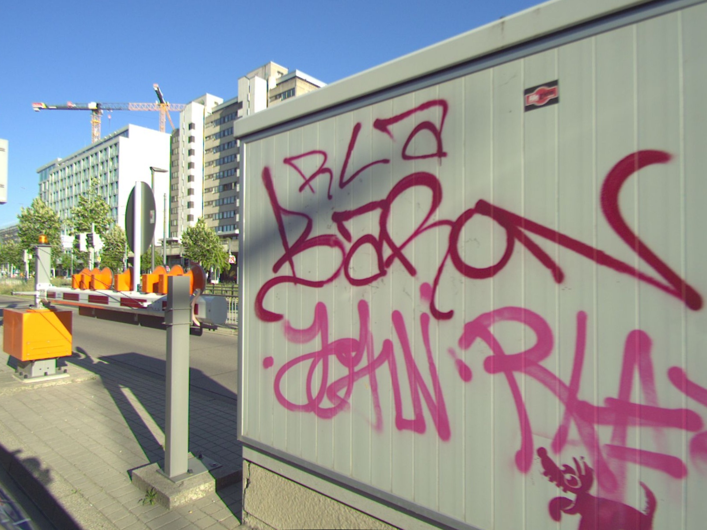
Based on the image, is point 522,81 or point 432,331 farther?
point 432,331

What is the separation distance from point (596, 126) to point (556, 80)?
0.17m

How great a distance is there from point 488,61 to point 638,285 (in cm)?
75

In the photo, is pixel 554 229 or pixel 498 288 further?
pixel 498 288

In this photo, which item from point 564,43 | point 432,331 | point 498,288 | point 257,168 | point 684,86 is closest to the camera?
point 684,86

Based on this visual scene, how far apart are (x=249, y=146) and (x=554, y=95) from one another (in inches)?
50.6

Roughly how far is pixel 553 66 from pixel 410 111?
1.51ft

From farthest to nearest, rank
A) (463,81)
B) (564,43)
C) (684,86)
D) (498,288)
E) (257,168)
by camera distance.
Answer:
(498,288), (257,168), (463,81), (564,43), (684,86)

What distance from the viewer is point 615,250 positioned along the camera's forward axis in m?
1.20

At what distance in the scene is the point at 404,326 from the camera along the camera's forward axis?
9178 millimetres

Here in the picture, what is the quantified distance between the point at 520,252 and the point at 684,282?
1.40 feet

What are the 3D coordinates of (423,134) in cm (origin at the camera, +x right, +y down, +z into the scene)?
(24, -44, 155)

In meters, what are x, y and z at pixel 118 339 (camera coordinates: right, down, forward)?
(-5.10, 1.57, 9.35)

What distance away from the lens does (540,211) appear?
50.5 inches

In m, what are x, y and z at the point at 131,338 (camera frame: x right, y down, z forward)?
(-4.97, 1.60, 9.63)

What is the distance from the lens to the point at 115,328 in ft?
37.1

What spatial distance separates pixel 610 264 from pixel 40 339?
436 inches

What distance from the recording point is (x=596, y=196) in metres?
1.23

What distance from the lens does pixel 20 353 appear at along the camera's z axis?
272 inches

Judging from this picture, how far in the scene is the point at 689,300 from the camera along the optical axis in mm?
1118

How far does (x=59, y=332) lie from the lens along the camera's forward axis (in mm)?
10458

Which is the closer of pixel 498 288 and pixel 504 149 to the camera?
pixel 504 149

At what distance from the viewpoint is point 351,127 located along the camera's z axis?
1662 mm
